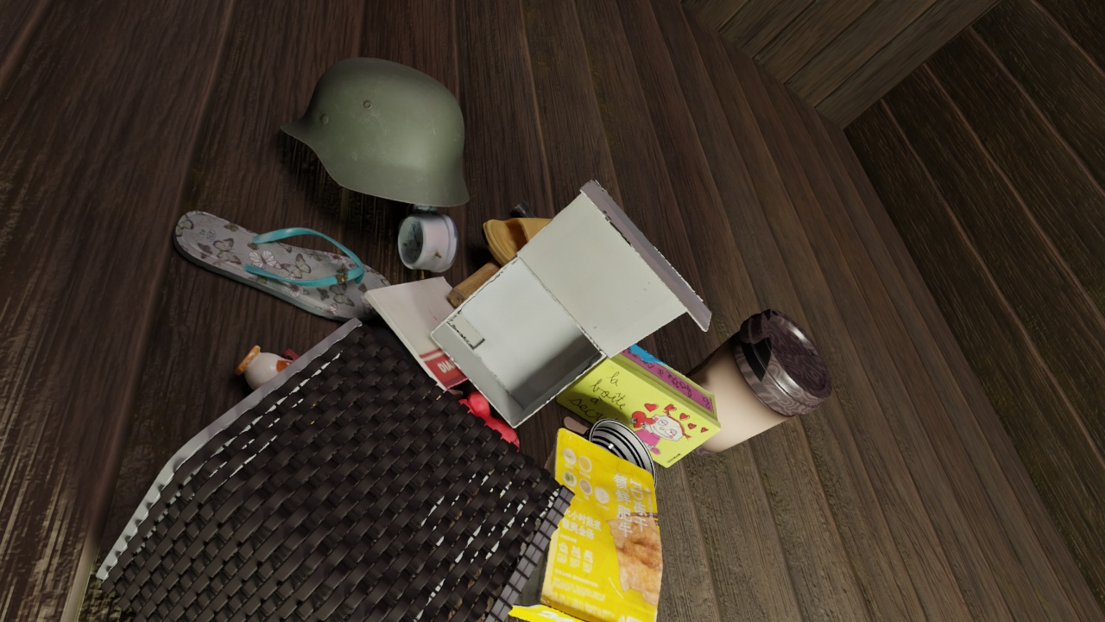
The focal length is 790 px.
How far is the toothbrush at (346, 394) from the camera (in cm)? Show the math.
Opposite edges: (265, 394), (410, 394)
True span parallel to the image plane ≈ 16.2 cm
Span in the image = 410 - 265 = 145 px
Distance = focal length × true span / span in the image = 790 × 16.2 / 145 = 88.3 cm
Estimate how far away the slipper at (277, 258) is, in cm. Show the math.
Opposite edges: (175, 225), (373, 309)
True span parallel to the image plane ≈ 25.4 cm
Span in the image = √((373 - 175)² + (309 - 225)²) = 215 px
Distance = focal length × true span / span in the image = 790 × 25.4 / 215 = 93.3 cm
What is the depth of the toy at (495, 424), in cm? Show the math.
Opposite edges: (460, 398), (519, 449)
True span parallel to the image plane ≈ 9.5 cm
Span in the image = √((519 - 460)² + (449 - 398)²) = 78 px
Distance = focal length × true span / span in the image = 790 × 9.5 / 78 = 96.2 cm
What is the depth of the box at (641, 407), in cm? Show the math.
Opposite edges: (591, 369), (705, 441)
True span parallel to the image plane ≈ 19.7 cm
Span in the image = √((705 - 591)² + (441 - 369)²) = 135 px
Distance = focal length × true span / span in the image = 790 × 19.7 / 135 = 115.3 cm
